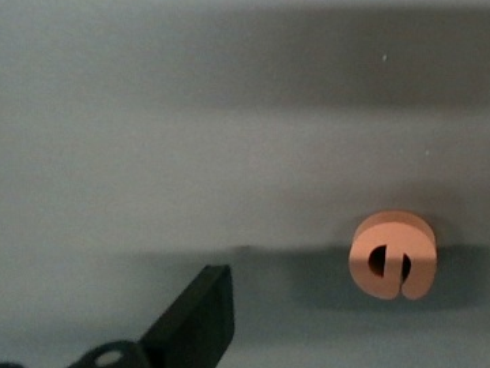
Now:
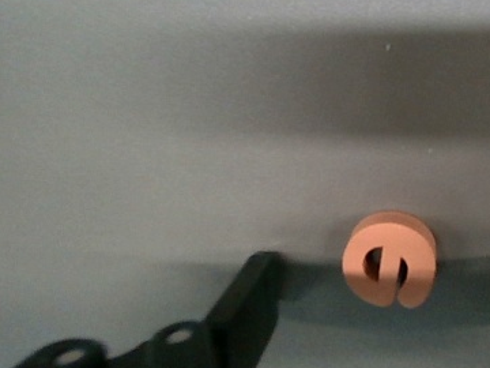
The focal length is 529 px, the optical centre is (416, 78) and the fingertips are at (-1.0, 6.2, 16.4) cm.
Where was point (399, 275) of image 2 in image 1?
[403, 270]
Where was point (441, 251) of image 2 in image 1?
[440, 240]
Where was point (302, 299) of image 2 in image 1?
[302, 285]
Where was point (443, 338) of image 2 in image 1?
[440, 318]
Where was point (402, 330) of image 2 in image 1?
[399, 310]
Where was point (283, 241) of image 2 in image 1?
[281, 226]
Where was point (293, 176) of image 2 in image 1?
[289, 157]
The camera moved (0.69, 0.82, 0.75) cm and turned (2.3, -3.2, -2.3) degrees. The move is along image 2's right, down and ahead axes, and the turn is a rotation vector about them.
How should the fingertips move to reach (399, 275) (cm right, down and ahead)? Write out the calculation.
Match in image 1: (403, 270)
Lens distortion: small
With the camera's turn undone = (403, 270) rotated by (-2.3, 3.2, 2.3) degrees = (424, 294)
Shift in x = 424 - 399 = 25 px
Pixels from centre = 424 - 416 = 8 px
Depth = (focal length × move right - pixels from centre × move ahead) / shift = (529 × 0.69 - 8 × 0.75) / 25 = (365.01 - 6) / 25 = 359.01 / 25 = 14.4 cm
Right of the camera = (x - centre x) × depth / focal length = (399 - 416) × 14.4 / 529 = -0.5 cm
Down from the camera = (y - centre y) × depth / focal length = (275 - 78) × 14.4 / 529 = 5.4 cm
From the fingertips = (right, down, depth) - fingertips = (-0.5, 5.4, 14.4) - (-1.0, 6.2, 16.4) = (0.5, -0.8, -2.0) cm
Between the fingers? maybe
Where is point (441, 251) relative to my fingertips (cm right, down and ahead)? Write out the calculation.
Match in image 1: (440, 240)
Lens distortion: small
With the camera's turn undone = (440, 240) rotated by (-2.3, 3.2, 2.3) degrees = (463, 266)
Shift in x = 463 - 441 = 22 px
Pixels from centre = 463 - 416 = 47 px
Depth = (focal length × move right - pixels from centre × move ahead) / shift = (529 × 0.69 - 47 × 0.75) / 22 = (365.01 - 35.25) / 22 = 329.76 / 22 = 15.0 cm
Right of the camera = (x - centre x) × depth / focal length = (441 - 416) × 15.0 / 529 = 0.7 cm
Down from the camera = (y - centre y) × depth / focal length = (251 - 78) × 15.0 / 529 = 4.9 cm
From the fingertips = (right, down, depth) - fingertips = (0.7, 4.9, 15.0) - (-1.0, 6.2, 16.4) = (1.7, -1.3, -1.4) cm
Between the fingers? maybe
